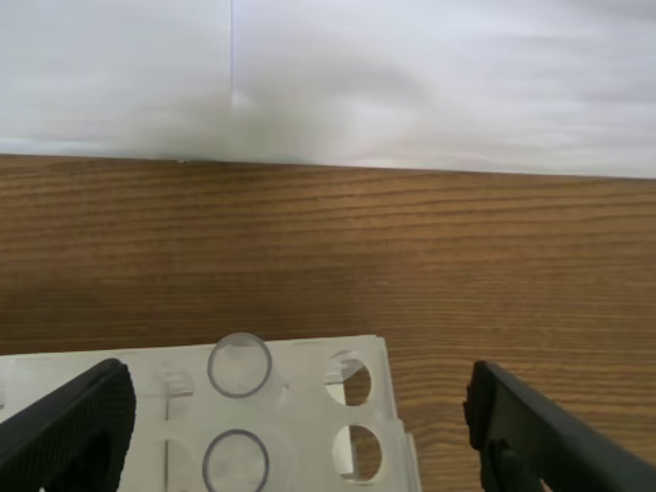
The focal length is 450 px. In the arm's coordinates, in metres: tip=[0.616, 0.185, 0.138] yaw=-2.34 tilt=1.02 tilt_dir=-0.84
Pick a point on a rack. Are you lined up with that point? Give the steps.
Rack: pixel (294, 417)
Where the gripper would land if it went straight down: (280, 425)
Offset right in the image: about 0.004 m
Offset up in the image: about 0.003 m
Image right, in the arm's axes = (cos(yaw), sin(yaw)) = (cos(-2.34), sin(-2.34)) = (-0.696, -0.718)
Image up, in the arm's axes = (-sin(yaw), cos(yaw)) = (0.718, -0.696)
Move = offset right * image right + offset up * image up = 0.004 * (-0.696, -0.718) + 0.003 * (0.718, -0.696) = (-0.001, -0.005) m
New position = tip + move = (0.616, 0.185) + (-0.001, -0.005) = (0.615, 0.180) m
Distance to move = sqrt((-0.001)^2 + (-0.005)^2) = 0.005 m
Lined up (within 0.02 m)? 0.005 < 0.02, so yes
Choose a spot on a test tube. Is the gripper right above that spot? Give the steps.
Test tube: pixel (238, 366)
Where the gripper would land if it went straight down: (280, 425)
Offset right in the image: about -0.015 m
Offset up in the image: about 0.017 m
Image right, in the arm's axes = (cos(yaw), sin(yaw)) = (cos(-2.34), sin(-2.34)) = (-0.696, -0.718)
Image up, in the arm's axes = (-sin(yaw), cos(yaw)) = (0.718, -0.696)
Move = offset right * image right + offset up * image up = -0.015 * (-0.696, -0.718) + 0.017 * (0.718, -0.696) = (0.023, -0.001) m
New position = tip + move = (0.616, 0.185) + (0.023, -0.001) = (0.639, 0.184) m
Distance to move = sqrt(0.023^2 + (-0.001)^2) = 0.023 m
Lined up (within 0.02 m)? 0.023 >= 0.02, so no
